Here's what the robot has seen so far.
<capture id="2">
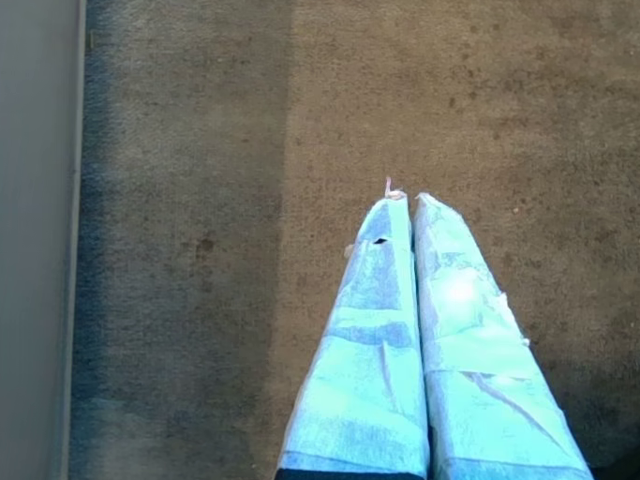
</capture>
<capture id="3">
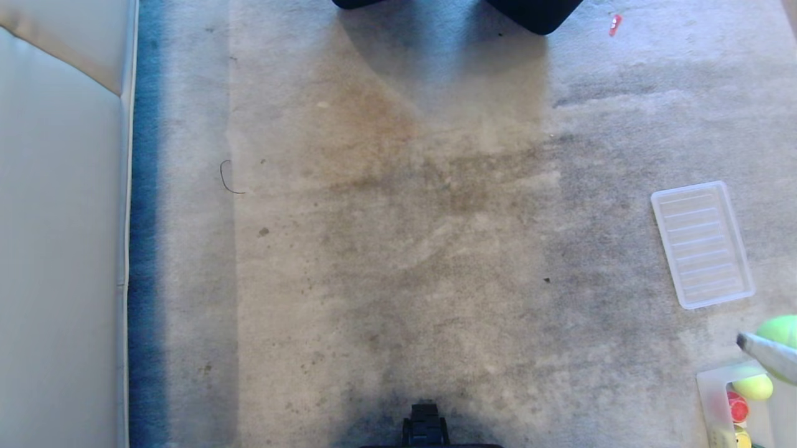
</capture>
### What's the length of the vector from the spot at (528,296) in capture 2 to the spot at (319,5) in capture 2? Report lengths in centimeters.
34.6 centimetres

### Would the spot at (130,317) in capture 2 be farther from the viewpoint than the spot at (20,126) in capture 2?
yes

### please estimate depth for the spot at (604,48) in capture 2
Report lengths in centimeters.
57.0 centimetres

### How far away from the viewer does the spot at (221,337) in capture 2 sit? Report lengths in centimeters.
59.7 centimetres

